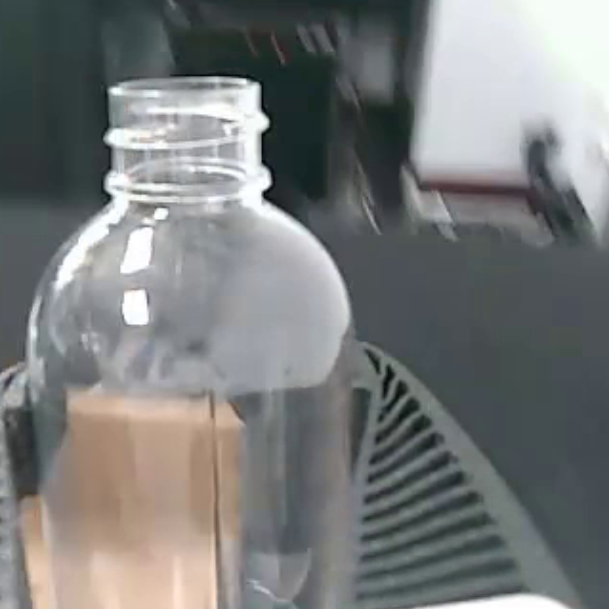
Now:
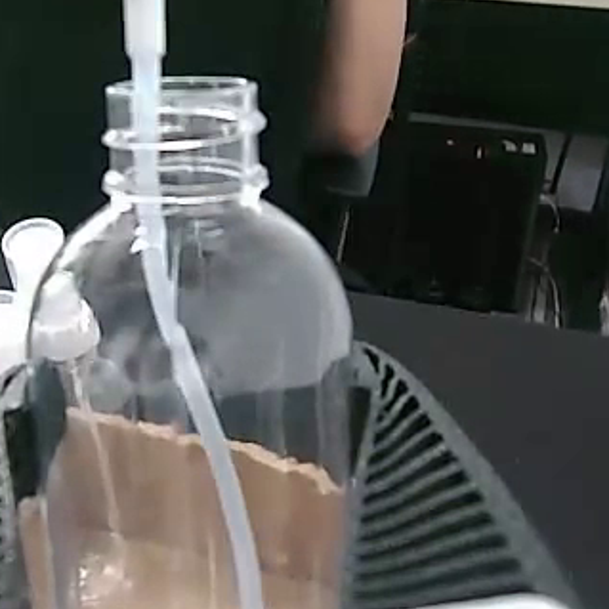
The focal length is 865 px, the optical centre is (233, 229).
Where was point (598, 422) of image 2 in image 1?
[368, 304]
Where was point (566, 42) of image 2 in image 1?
out of view
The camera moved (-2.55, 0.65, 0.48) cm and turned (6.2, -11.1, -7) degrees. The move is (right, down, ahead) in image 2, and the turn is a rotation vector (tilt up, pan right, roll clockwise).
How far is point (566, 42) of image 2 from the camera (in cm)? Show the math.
Match in image 1: out of view, so can't triangulate
Estimated depth ≈ 142.9 cm
